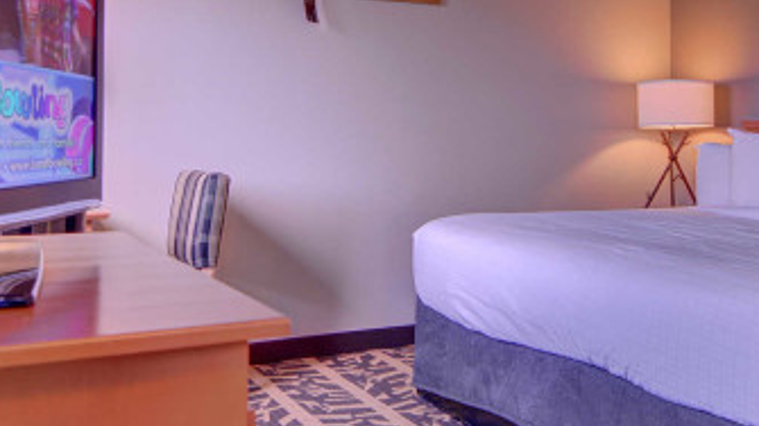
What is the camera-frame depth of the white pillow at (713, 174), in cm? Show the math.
Opposite edges: (714, 141), (713, 207)
Real size parallel to the image plane ≈ 36.6 cm
Size in the image = sqrt((714 - 713)^2 + (207 - 141)^2) = 66 px
Focal length ≈ 880 px
Distance = focal length * real size / size in the image = 880 * 36.6 / 66 = 488.0 cm
